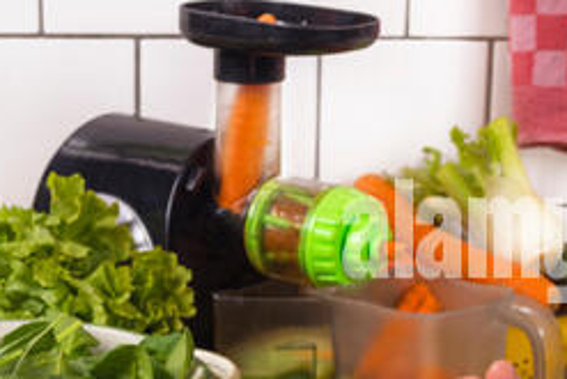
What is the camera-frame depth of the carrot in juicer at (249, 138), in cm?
101.4
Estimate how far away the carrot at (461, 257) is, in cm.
107.6
